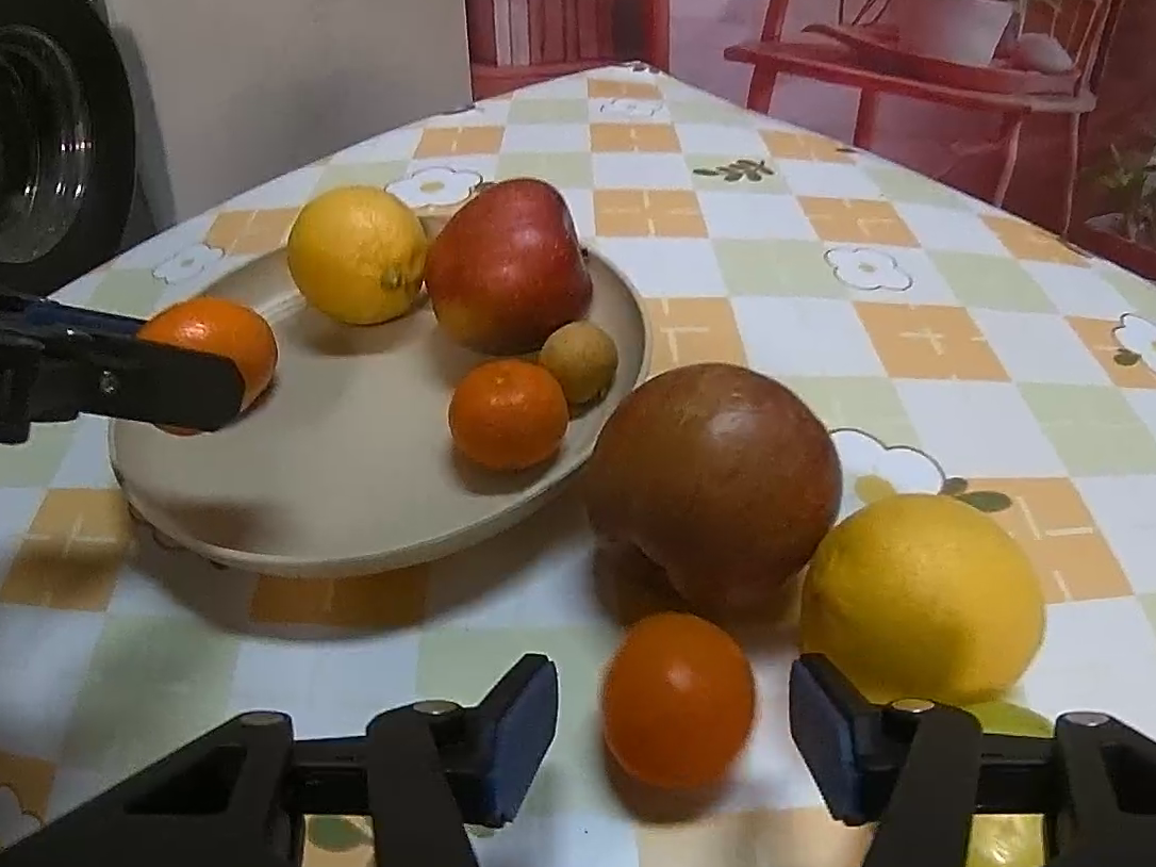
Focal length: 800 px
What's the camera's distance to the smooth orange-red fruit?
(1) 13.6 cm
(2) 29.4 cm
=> (1) 13.6 cm
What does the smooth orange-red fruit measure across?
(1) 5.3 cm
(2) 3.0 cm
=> (2) 3.0 cm
